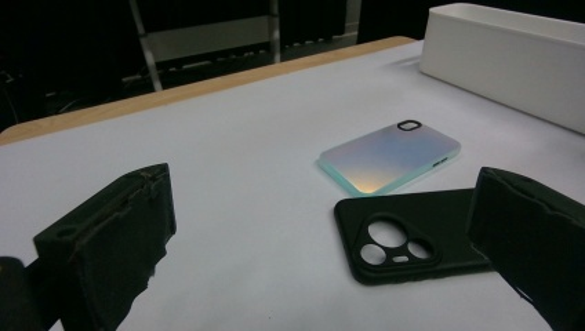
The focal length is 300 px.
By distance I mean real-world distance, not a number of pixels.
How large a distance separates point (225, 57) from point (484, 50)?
6.614 ft

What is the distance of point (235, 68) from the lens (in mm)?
2126

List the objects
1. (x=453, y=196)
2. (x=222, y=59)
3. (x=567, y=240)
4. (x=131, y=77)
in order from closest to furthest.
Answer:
(x=567, y=240) < (x=453, y=196) < (x=131, y=77) < (x=222, y=59)

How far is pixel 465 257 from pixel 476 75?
1.037 feet

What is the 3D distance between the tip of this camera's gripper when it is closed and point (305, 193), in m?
0.16

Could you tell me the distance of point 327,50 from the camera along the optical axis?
243.4 centimetres

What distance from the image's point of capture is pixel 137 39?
1.58m

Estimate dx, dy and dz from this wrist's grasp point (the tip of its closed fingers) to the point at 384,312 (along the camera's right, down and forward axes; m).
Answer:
(0.049, 0.085, 0.075)

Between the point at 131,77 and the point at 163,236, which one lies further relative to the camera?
the point at 131,77

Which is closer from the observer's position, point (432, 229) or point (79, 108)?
point (432, 229)

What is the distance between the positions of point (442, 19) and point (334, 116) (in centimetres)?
22.3

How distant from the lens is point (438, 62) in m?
0.46

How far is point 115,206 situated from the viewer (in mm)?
65

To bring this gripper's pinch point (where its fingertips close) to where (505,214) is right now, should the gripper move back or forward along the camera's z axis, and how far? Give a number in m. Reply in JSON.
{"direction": "back", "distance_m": 0.038}

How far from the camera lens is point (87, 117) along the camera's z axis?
1.362 feet

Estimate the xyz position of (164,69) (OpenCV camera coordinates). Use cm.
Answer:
(-86.7, -65.4, 202.6)

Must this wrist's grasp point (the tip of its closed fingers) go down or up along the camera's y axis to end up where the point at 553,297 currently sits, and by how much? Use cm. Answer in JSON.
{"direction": "down", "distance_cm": 2.1}

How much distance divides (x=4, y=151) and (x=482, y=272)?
18.44 inches

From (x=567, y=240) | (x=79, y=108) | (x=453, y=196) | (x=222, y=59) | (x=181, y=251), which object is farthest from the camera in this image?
(x=222, y=59)

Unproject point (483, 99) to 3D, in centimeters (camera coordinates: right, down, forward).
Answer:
(27.1, -9.4, 42.2)

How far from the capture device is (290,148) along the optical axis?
32.9 cm

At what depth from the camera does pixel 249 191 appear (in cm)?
27.6

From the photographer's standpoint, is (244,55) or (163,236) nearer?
(163,236)

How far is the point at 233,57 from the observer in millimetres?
2198

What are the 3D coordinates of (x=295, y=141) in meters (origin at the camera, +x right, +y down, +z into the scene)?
(0.004, -0.028, 0.341)

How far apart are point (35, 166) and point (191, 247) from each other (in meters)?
0.21

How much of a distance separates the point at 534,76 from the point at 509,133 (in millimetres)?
79
